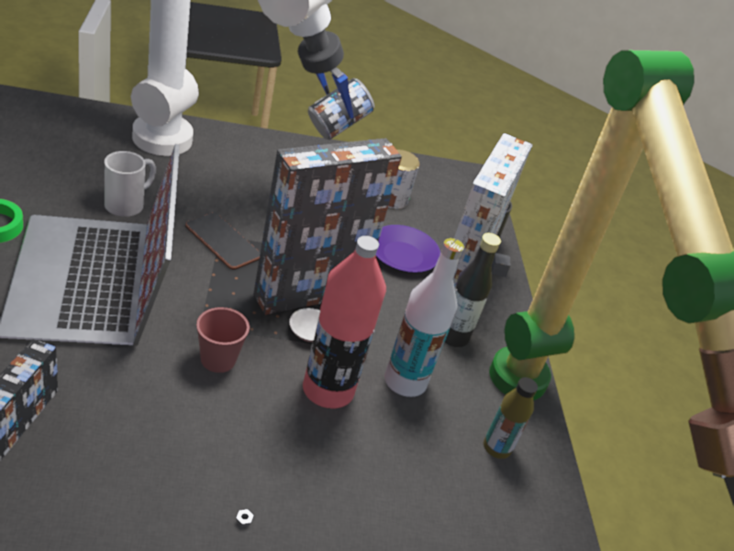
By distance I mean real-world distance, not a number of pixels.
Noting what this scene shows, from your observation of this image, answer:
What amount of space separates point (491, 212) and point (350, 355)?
364mm

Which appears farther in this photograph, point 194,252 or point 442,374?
point 194,252

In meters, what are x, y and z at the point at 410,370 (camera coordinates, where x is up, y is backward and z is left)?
(-0.156, -1.362, -0.071)

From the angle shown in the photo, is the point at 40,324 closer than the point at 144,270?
Yes

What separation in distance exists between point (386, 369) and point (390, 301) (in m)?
0.195

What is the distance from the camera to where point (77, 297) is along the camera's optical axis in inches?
55.01

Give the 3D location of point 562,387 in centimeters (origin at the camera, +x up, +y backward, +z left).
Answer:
(-36.6, -272.9, -64.3)

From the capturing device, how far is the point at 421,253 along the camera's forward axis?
1700mm

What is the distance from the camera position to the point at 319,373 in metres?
1.306

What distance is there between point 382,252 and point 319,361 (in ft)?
1.422

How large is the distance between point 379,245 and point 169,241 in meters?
0.528

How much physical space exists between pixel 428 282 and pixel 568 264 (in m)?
0.219

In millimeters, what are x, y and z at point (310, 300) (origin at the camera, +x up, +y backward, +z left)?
(-46, -1510, 102)

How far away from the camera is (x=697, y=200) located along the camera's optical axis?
997 mm

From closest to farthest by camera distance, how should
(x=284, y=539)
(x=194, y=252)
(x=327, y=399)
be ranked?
(x=284, y=539) → (x=327, y=399) → (x=194, y=252)

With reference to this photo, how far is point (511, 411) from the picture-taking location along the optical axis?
1.275 meters

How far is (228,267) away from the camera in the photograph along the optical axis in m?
1.547

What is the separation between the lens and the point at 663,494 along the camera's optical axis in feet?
8.111

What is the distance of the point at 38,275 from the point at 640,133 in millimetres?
992

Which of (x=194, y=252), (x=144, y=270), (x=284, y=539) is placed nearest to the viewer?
(x=284, y=539)

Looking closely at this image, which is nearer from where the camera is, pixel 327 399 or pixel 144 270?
pixel 327 399

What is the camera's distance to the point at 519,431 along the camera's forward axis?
1.300 meters

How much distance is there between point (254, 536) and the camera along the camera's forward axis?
1145mm
